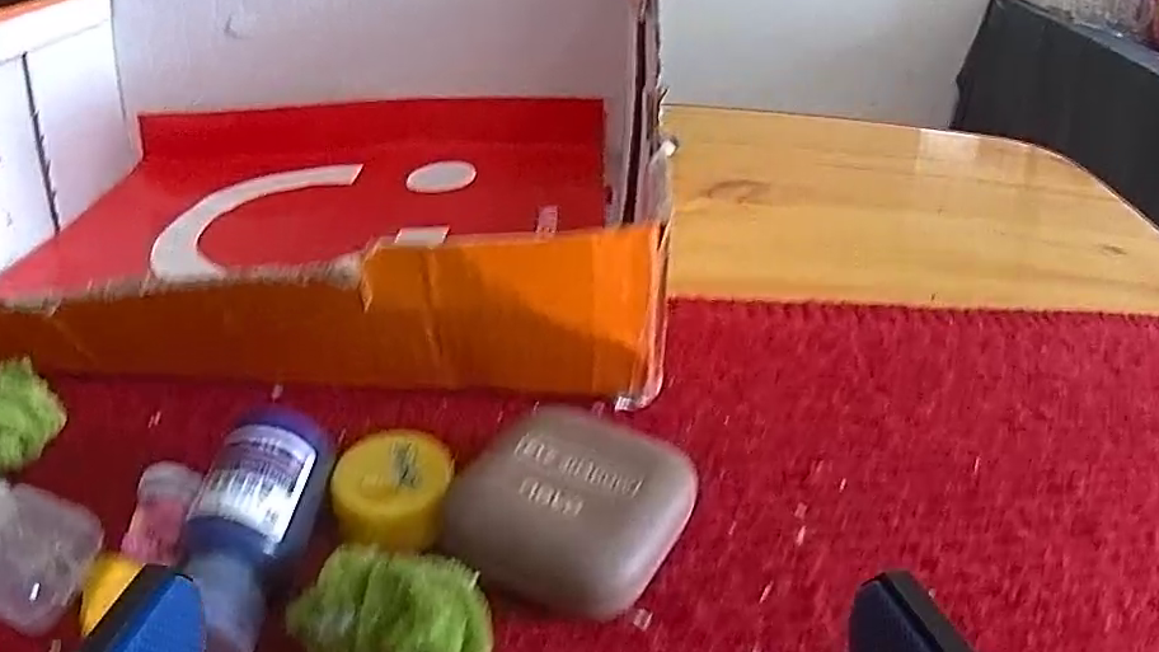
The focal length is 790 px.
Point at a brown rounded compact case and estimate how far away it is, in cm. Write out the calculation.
Position in the image: (575, 509)
Opposite edges: (471, 461), (666, 558)
Span in pixels = sqrt((666 - 471)^2 + (558 - 461)^2) = 218 px
True span ≈ 4.8 cm
Distance from the camera = focal length * true span / span in pixels = 790 * 4.8 / 218 = 17.4 cm
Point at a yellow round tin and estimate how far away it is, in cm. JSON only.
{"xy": [393, 488], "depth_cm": 17.6}
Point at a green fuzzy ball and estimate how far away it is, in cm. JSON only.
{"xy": [393, 623], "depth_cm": 13.4}
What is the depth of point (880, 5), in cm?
115.0
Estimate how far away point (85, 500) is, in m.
0.185
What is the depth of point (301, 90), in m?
0.377
